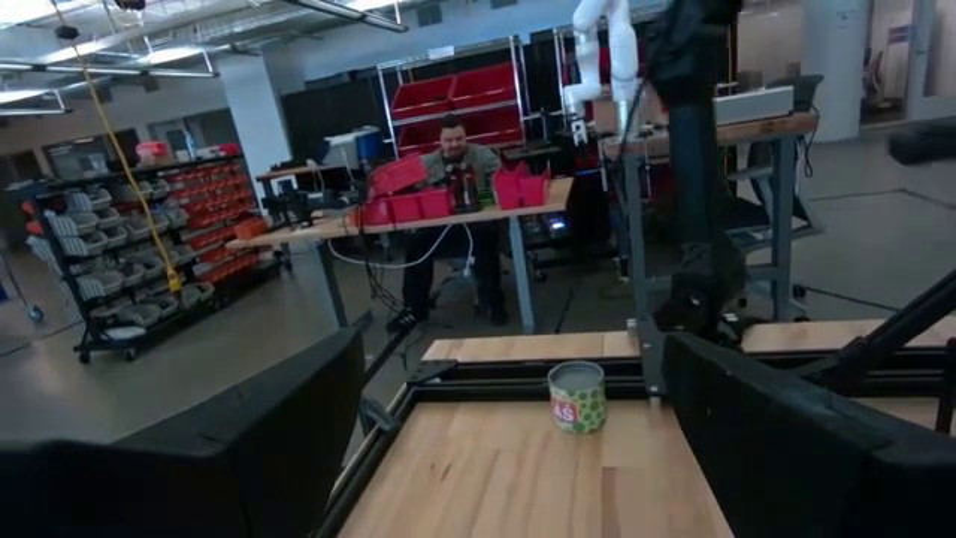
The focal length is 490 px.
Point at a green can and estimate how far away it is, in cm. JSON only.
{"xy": [577, 396], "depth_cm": 53.1}
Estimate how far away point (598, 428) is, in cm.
54.5
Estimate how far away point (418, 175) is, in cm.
232.1
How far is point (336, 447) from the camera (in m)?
0.09
